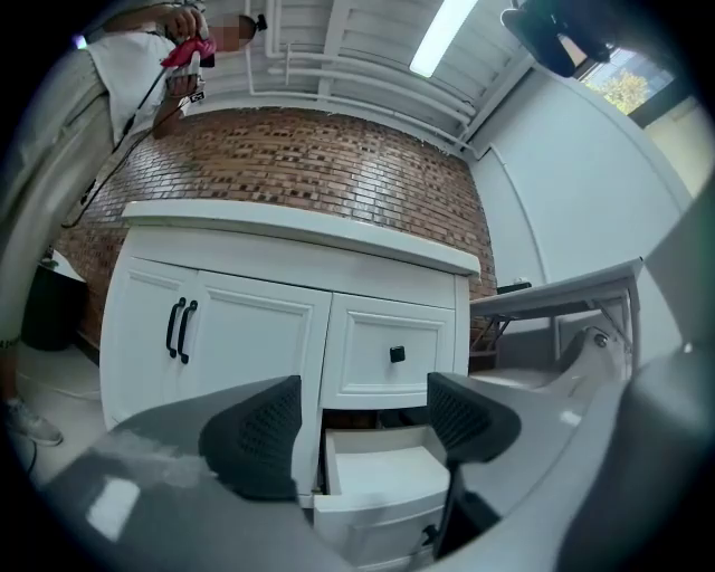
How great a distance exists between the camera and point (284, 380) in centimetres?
7.8

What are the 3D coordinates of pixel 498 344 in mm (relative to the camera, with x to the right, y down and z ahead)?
(828, 339, 806)

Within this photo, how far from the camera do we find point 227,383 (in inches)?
9.34

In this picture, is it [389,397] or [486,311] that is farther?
[486,311]

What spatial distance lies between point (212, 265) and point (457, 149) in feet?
7.232

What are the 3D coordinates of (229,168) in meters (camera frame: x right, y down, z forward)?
(-0.859, -0.795, 0.813)

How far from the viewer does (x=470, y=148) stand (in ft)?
3.936

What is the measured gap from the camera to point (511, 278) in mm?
915

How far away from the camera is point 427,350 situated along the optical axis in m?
0.335

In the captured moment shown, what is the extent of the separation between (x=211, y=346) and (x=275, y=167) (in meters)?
1.111

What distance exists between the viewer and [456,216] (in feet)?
3.484

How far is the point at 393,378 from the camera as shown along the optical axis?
30.8 cm

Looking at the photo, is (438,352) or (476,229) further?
(476,229)

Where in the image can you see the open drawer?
(374,475)

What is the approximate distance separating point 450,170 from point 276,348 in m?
1.740

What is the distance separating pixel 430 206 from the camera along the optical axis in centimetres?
102.8

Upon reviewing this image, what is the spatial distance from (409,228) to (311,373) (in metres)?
0.925

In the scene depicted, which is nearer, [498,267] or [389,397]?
[389,397]
